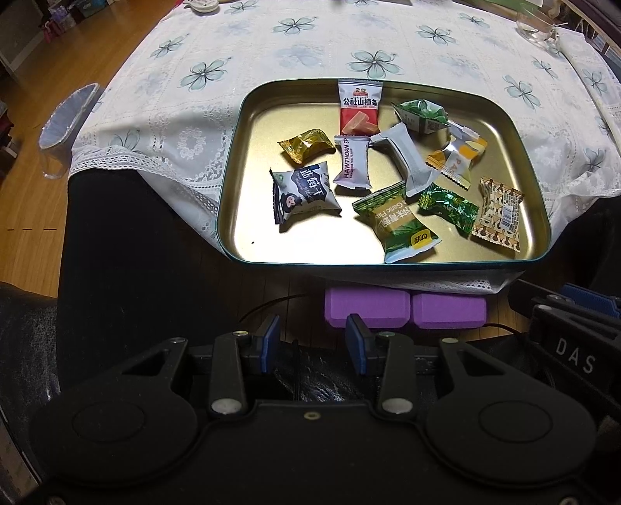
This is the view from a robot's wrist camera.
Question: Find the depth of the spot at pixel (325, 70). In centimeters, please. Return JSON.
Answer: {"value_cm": 33.2}

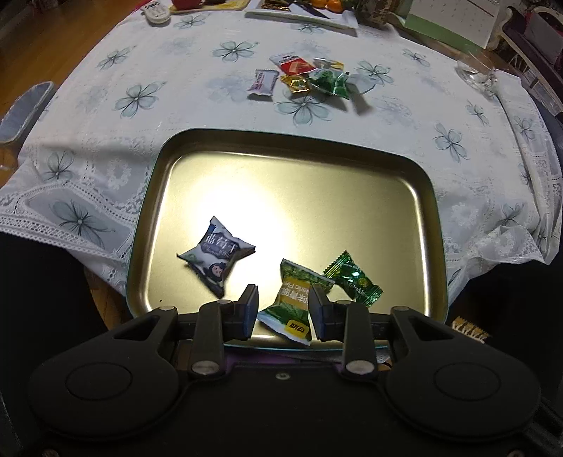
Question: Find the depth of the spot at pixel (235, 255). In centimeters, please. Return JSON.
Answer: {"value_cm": 24.7}

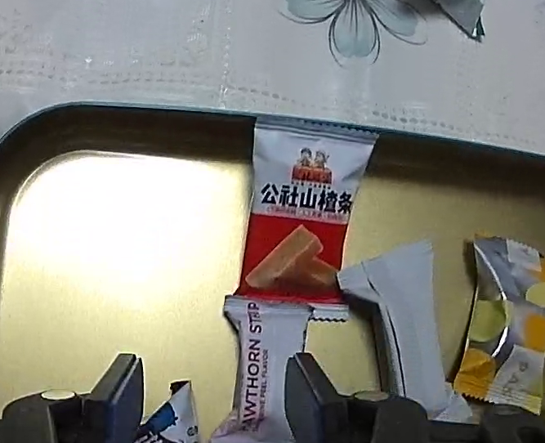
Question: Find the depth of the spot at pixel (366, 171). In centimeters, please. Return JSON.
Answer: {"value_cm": 26.3}

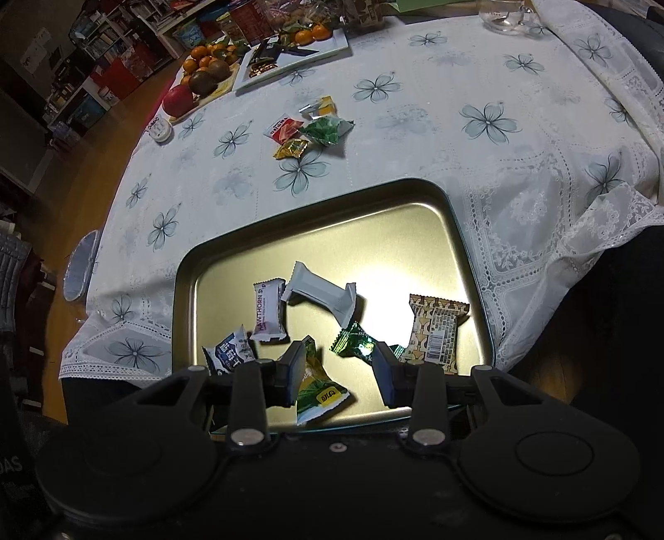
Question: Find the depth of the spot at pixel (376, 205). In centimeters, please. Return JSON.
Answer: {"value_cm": 30.7}

